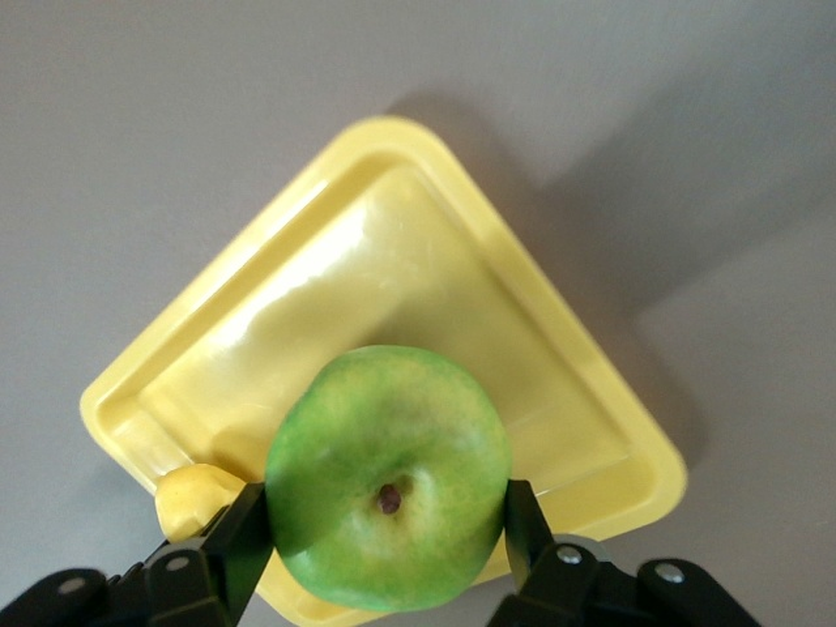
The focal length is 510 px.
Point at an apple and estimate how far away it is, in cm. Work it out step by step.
Position in the image: (387, 473)
Edge pixels: (266, 461), (503, 494)
Apparent size = sqrt((503 - 266)^2 + (494 - 461)^2) = 239 px
True size ≈ 6.7 cm
Depth = focal length * true size / apparent size = 510 * 6.7 / 239 = 14.3 cm
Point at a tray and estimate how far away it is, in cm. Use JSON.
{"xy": [382, 247], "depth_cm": 27.5}
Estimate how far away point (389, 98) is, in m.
0.246
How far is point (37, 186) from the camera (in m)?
0.316
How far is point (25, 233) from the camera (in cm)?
33.5
